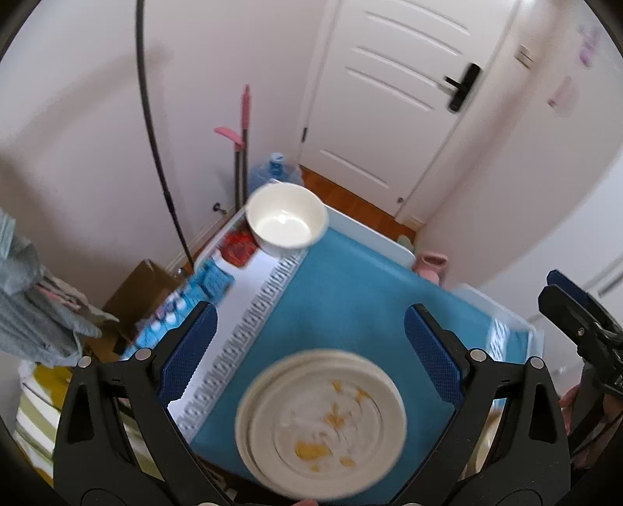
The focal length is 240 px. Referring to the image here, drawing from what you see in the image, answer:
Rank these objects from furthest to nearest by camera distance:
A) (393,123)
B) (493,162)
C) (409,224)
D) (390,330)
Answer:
(409,224) > (393,123) > (493,162) > (390,330)

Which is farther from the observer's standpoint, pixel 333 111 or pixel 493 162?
pixel 333 111

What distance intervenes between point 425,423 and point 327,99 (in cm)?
152.0

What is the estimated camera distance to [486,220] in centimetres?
73.1

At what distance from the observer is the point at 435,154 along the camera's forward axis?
3.774ft

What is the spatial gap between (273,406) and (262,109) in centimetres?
120.0

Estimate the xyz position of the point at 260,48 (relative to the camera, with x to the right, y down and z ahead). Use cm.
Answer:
(-20.4, -80.2, 72.1)

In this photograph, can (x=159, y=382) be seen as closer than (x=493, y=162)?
Yes

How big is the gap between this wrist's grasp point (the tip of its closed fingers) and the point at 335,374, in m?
0.213

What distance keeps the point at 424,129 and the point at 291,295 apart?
1205 mm

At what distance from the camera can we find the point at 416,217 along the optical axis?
1.514 metres

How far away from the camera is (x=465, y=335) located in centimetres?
38.8

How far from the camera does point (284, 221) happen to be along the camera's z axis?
1.382 feet

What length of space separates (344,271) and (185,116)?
2.452ft

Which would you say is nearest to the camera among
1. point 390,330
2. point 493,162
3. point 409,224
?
point 390,330

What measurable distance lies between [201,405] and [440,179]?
1480mm

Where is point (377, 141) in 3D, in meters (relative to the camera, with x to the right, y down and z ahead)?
(0.399, -0.611, 1.295)

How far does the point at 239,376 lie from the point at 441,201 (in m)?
1.464

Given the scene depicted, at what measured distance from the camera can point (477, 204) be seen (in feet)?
2.830

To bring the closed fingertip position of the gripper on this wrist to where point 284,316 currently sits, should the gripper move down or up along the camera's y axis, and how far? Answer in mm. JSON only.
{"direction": "down", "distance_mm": 71}

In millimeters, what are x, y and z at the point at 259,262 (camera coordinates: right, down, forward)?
(-83, 31, 389)

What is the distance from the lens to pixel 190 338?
0.081 meters

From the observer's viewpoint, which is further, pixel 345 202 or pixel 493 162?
pixel 345 202

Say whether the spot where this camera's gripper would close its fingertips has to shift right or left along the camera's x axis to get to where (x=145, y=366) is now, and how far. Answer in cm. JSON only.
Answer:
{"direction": "left", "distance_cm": 5.5}

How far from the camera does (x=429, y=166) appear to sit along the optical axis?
4.023 ft

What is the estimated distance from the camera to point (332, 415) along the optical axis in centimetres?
25.9

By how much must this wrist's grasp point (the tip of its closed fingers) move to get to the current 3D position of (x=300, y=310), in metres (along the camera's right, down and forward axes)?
(-0.014, 0.065, 0.217)
